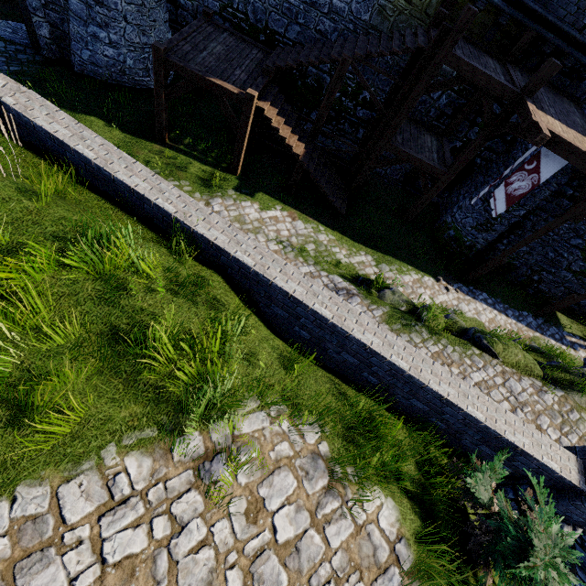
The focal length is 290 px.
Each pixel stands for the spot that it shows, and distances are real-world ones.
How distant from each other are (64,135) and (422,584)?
308 inches

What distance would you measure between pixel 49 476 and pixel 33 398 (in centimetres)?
76

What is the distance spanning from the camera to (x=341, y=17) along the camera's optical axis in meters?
11.4

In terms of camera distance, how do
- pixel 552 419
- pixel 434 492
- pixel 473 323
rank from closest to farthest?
pixel 434 492 < pixel 552 419 < pixel 473 323

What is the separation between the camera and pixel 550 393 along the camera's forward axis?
8.98 meters

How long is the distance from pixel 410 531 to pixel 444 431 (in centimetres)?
234

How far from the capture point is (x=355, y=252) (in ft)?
39.9

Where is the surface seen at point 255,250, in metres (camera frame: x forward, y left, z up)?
(4.82, 0.62, 0.70)

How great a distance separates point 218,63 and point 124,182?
26.1 feet

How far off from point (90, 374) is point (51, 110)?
452cm

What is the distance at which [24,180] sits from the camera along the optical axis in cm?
427

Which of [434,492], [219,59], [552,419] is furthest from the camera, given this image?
[219,59]

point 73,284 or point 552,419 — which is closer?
point 73,284

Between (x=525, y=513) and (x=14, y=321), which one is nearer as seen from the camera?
(x=14, y=321)

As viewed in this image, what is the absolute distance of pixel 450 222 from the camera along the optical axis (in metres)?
14.0

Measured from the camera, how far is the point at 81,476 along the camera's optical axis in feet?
9.07

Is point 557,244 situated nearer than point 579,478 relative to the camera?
No

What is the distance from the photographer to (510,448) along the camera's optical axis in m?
4.88

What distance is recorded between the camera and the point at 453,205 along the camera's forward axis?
1501 centimetres

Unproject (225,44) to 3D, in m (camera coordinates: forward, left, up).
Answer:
(10.65, 2.45, 9.03)

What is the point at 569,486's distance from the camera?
16.0 ft

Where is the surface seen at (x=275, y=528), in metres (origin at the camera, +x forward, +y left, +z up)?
(3.08, 0.19, -2.48)

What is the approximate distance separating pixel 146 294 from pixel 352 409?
3.36 meters
